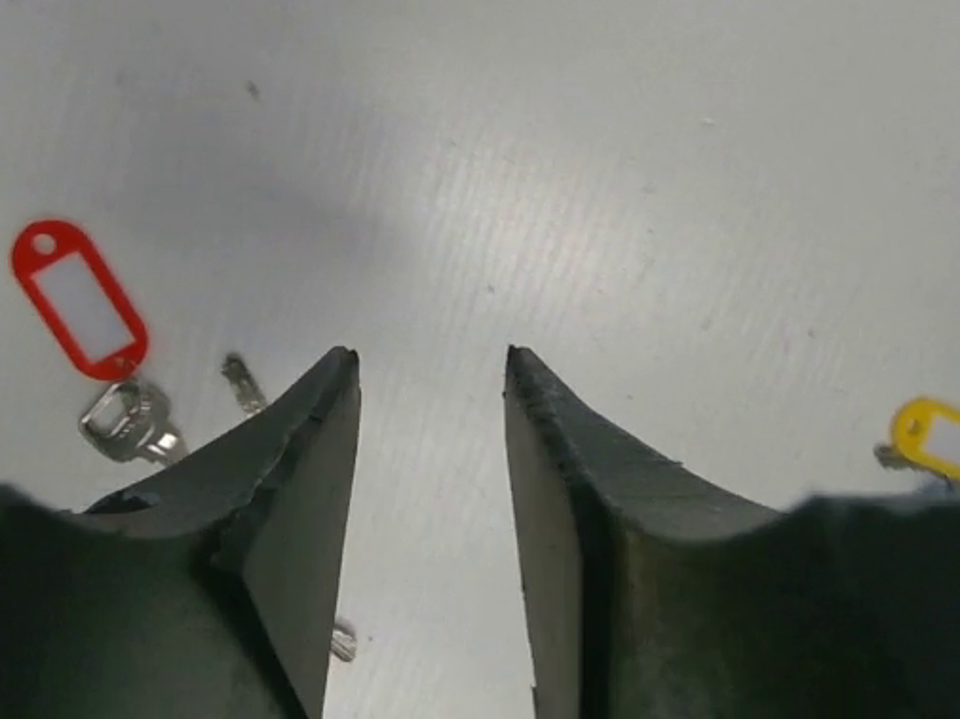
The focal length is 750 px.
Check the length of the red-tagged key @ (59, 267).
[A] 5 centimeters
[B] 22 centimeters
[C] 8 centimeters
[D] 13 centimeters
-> [A] 5 centimeters
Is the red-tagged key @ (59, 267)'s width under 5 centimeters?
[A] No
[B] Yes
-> [B] Yes
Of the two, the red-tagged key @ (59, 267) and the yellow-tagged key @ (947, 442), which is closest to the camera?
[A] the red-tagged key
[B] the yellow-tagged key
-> [A] the red-tagged key
